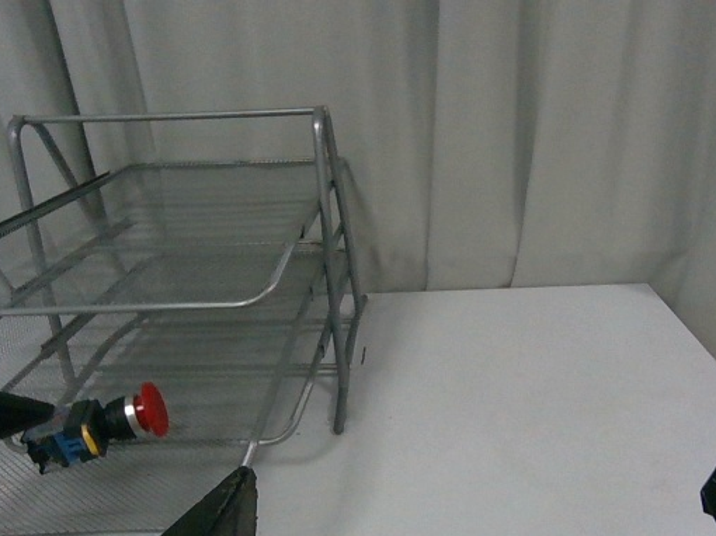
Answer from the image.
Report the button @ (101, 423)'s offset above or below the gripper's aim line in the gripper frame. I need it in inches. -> 5.9 inches down
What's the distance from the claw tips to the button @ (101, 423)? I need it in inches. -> 12.8 inches
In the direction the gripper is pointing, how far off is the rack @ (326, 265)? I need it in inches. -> 15.5 inches
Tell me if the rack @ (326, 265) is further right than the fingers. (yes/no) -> no
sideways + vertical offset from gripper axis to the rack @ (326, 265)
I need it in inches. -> 3.6 inches left, then 4.8 inches down
